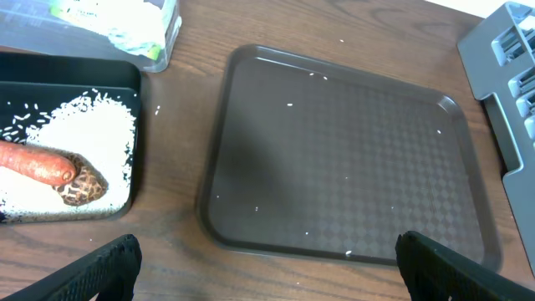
### How far must I push the gripper forward so the fingertips line up with the black tray at (344, 168)? Measure in meters. A rough figure will do.
about 0.26 m

### For alignment with the orange carrot at (32, 161), what lateral step should the arm take? Measure in meters. A rough figure will do.
left: 0.21 m

### How far does the black tray at (344, 168) sit to either side of the jaws? Measure in meters. A rough figure will do.
right: 0.10 m

